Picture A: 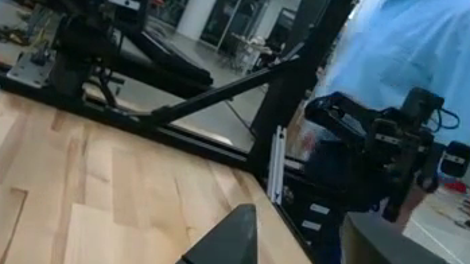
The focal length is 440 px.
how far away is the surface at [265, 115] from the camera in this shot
It's about 74.7 cm away.
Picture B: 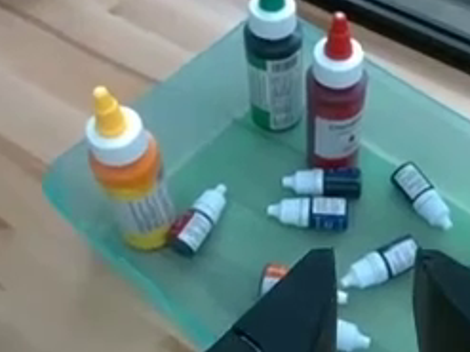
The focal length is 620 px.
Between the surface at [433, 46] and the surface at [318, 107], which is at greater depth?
The surface at [433, 46] is further.
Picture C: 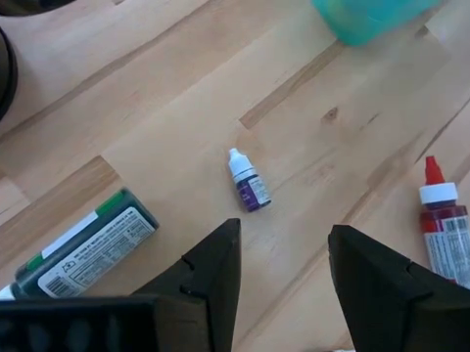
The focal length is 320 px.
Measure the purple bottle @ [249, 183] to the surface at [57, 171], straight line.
I'd say 13.1 cm.
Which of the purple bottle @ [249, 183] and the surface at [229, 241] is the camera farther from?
The purple bottle @ [249, 183] is further away.
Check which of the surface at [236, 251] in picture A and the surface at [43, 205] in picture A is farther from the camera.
The surface at [43, 205] in picture A.
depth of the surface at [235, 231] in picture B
Estimated at 38.7 cm.
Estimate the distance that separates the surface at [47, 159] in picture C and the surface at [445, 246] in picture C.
Roughly 29.6 cm in a straight line.
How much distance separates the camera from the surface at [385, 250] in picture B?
Looks like 35.2 cm.
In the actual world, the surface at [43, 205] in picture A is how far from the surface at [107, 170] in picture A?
About 9.7 cm apart.
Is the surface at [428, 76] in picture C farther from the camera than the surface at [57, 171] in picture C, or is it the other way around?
The surface at [428, 76] in picture C lies farther out.
